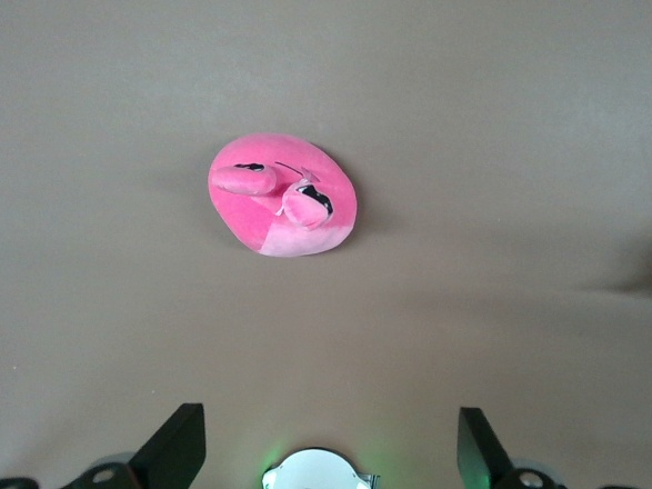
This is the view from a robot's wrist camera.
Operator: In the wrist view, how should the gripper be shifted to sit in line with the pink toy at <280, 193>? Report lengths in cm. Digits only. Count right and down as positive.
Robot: [-7.2, -11.8]
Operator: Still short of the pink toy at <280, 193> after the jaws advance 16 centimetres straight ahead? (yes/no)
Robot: Yes.
